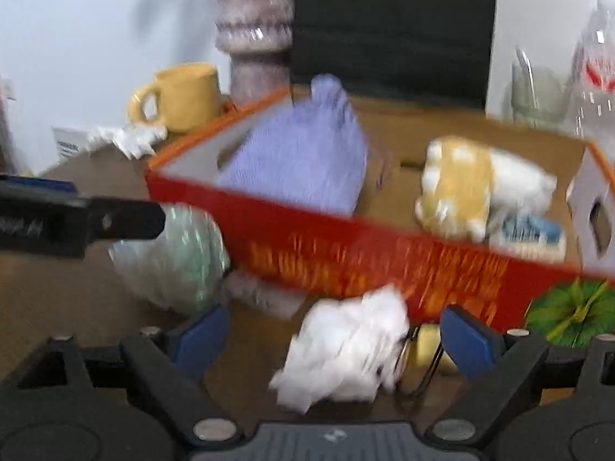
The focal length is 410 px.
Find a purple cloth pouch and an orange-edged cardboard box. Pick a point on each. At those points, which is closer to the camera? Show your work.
Purple cloth pouch: pixel (306, 156), depth ≈ 28.8 cm
Orange-edged cardboard box: pixel (582, 297), depth ≈ 18.2 cm
Comparison: 18.2 < 28.8
Closer to the camera: orange-edged cardboard box
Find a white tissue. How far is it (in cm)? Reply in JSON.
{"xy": [346, 349], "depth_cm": 19.1}
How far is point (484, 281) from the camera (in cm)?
20.1
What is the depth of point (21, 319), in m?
0.224
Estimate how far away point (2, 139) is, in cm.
131.0
